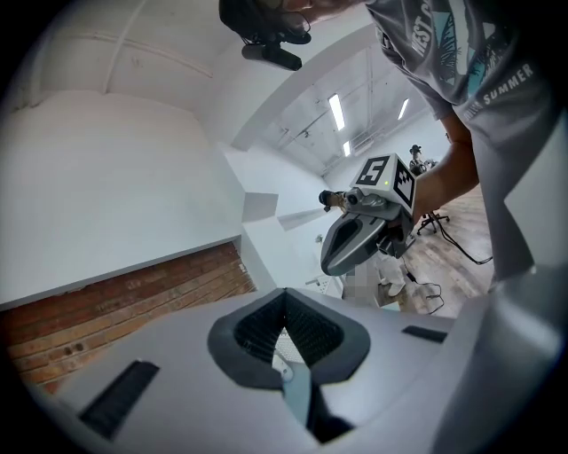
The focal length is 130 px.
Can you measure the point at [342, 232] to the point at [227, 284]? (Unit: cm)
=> ~82.4 centimeters.
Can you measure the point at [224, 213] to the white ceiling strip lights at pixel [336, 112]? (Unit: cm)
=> ~283.6 centimeters.
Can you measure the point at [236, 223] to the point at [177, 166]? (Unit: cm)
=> ~58.9 centimeters.
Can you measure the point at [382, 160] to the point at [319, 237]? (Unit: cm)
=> ~166.5 centimeters.
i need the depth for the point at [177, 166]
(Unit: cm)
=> ~72.9 centimeters.
